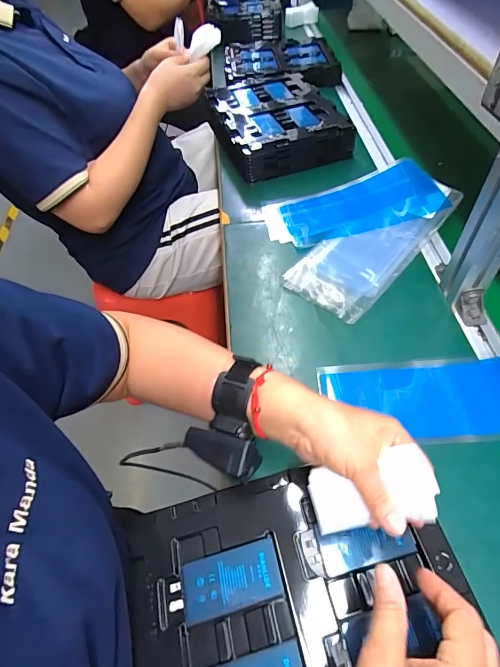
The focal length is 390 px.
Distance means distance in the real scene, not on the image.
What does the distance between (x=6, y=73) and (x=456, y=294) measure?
65.3 centimetres

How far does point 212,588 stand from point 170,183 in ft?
2.09

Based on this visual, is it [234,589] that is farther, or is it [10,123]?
[10,123]

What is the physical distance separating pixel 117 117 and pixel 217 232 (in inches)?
10.02

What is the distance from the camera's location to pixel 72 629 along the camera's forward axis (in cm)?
23.5

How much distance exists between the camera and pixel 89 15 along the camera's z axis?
3.782 feet

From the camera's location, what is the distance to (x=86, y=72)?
0.63 metres

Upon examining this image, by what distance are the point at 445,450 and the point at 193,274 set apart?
58.5 cm

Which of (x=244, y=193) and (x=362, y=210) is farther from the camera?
(x=244, y=193)

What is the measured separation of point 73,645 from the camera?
0.770 ft

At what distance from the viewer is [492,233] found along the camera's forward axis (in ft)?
1.34

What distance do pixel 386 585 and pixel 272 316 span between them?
1.039 feet

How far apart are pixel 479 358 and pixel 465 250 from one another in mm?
131

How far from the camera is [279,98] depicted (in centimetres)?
75.6

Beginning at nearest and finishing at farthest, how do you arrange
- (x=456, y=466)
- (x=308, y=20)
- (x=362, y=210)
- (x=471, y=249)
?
(x=456, y=466)
(x=471, y=249)
(x=362, y=210)
(x=308, y=20)

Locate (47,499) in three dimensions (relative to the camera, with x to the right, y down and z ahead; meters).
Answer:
(-0.121, 0.098, 0.251)

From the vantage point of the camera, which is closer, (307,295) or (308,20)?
(307,295)

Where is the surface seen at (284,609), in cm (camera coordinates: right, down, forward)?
(3.1, 23.1, 35.2)

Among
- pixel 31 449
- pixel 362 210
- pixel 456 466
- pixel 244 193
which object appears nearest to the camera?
pixel 31 449

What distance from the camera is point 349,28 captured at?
1.08m

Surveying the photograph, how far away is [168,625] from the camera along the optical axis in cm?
34.3

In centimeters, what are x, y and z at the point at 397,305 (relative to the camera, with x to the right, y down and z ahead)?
(19.7, -3.9, 50.8)

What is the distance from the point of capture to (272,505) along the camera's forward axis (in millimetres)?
382
